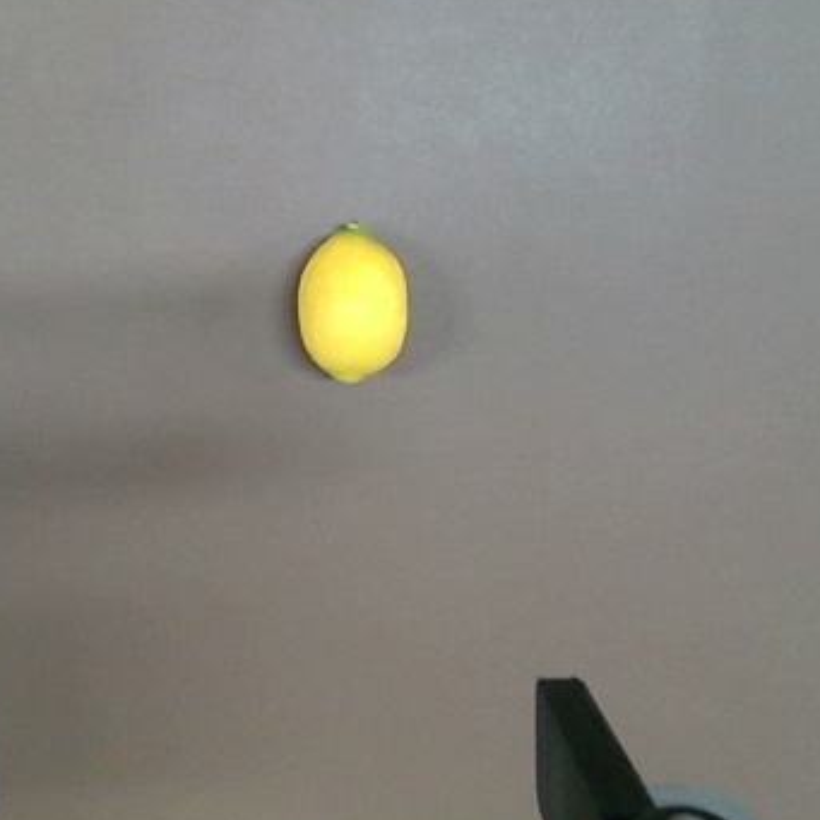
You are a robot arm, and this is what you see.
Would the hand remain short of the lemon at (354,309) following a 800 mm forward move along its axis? no
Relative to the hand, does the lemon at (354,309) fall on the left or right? right
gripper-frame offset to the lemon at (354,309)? 30 mm right, 44 mm up and 363 mm forward
